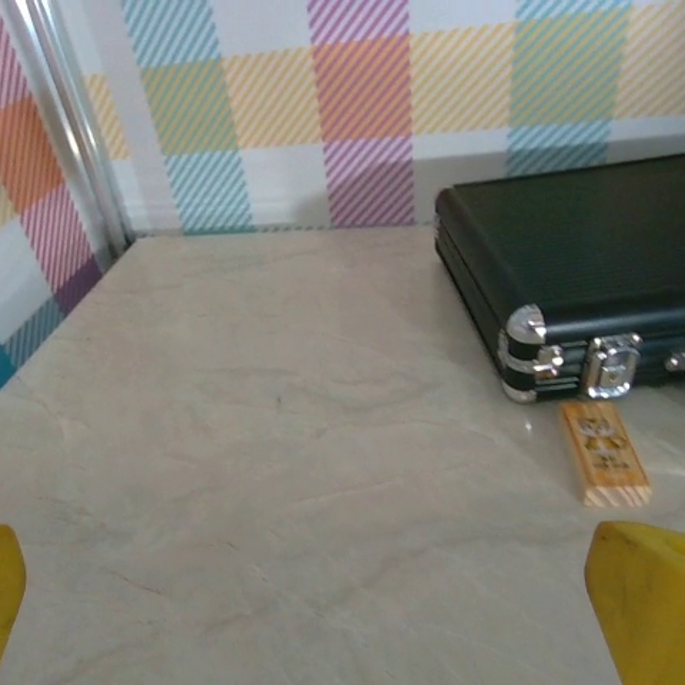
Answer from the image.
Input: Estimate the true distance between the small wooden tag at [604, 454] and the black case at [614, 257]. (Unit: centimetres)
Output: The segment joining the small wooden tag and the black case has a length of 12.6cm.
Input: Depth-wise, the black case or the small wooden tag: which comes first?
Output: Of the black case and the small wooden tag, nearest the camera position is the small wooden tag.
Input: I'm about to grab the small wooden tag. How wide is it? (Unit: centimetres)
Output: Edge to edge, the small wooden tag spans 3.1cm.
